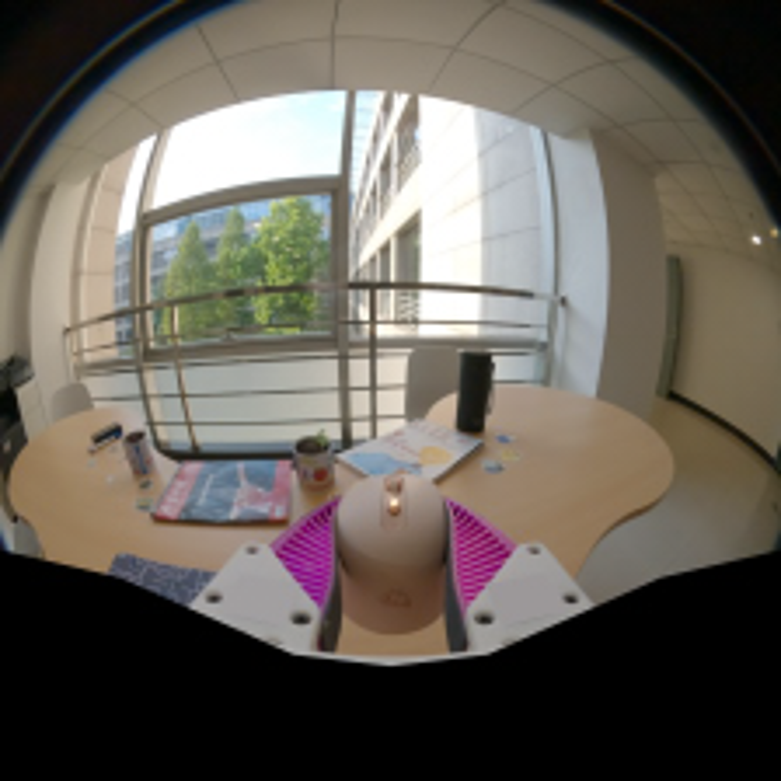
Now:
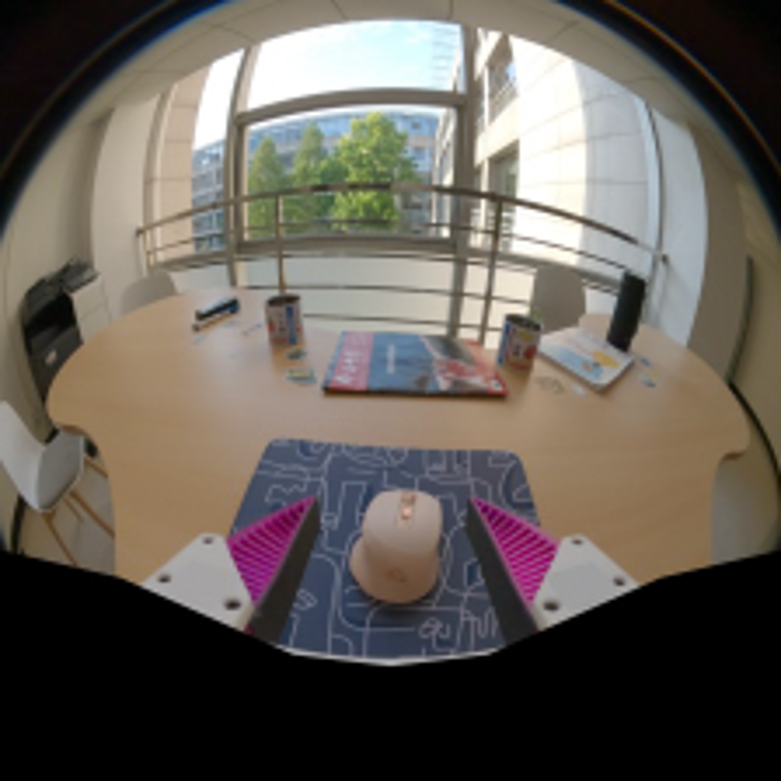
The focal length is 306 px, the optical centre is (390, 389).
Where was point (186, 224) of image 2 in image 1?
[104, 329]
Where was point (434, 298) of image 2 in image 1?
[323, 395]
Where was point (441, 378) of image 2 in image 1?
[236, 507]
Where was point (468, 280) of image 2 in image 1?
[352, 374]
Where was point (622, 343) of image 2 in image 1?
[472, 427]
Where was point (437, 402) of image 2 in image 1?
[226, 529]
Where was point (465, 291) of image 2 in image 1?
[350, 385]
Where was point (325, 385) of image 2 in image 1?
[154, 513]
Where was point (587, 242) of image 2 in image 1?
[475, 309]
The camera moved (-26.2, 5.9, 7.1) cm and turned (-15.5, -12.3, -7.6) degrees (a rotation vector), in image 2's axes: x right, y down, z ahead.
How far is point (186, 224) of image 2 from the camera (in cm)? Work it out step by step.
Same point in image 1: (104, 329)
Lens distortion: too large to triangulate
Estimated depth: about 168.9 cm
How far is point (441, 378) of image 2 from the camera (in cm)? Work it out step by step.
Same point in image 1: (236, 507)
Lens distortion: too large to triangulate
Estimated depth: about 47.7 cm
